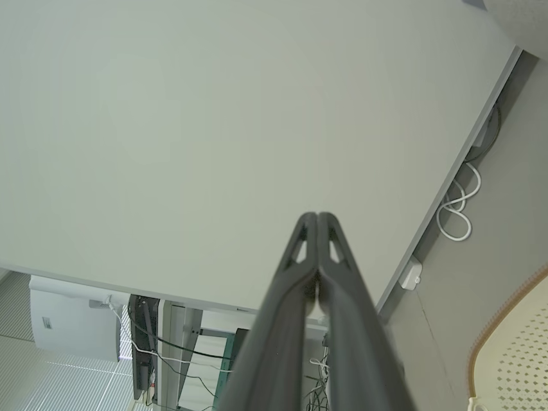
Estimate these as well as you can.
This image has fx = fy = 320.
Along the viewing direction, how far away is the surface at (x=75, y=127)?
746 mm
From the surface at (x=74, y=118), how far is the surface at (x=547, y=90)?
1005 mm
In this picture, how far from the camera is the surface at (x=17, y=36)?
658 mm
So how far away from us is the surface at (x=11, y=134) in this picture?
769 mm
